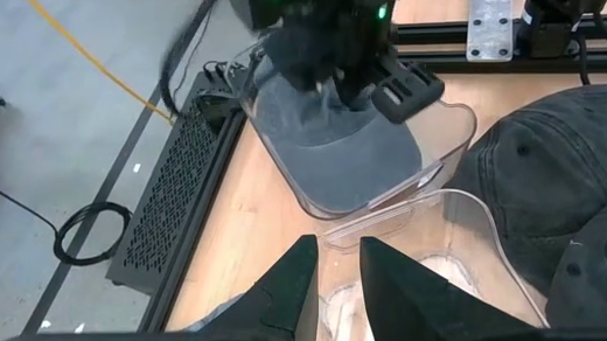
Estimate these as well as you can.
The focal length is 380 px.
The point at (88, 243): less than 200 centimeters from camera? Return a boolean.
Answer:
true
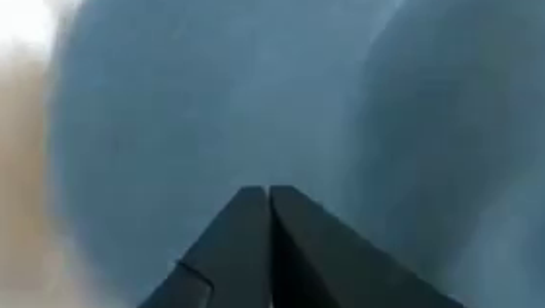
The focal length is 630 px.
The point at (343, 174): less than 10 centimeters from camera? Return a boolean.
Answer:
false
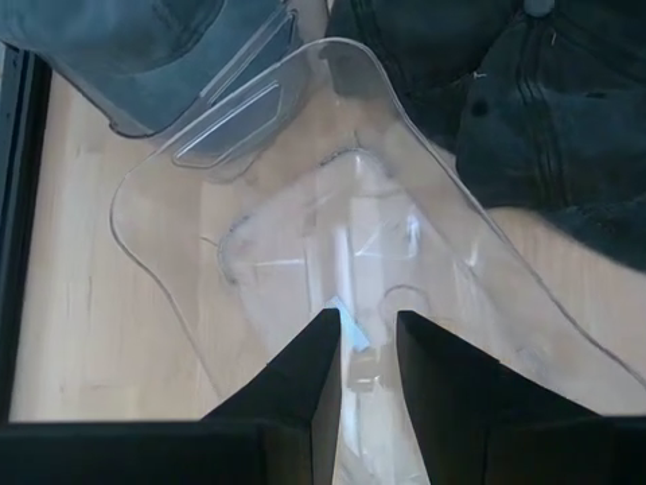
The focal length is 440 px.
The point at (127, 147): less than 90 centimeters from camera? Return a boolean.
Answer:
true
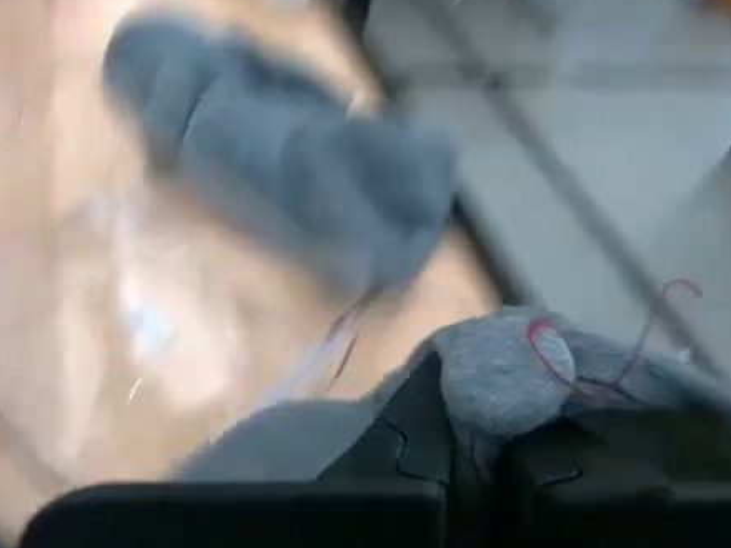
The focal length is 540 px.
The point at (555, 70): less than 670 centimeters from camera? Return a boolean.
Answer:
true
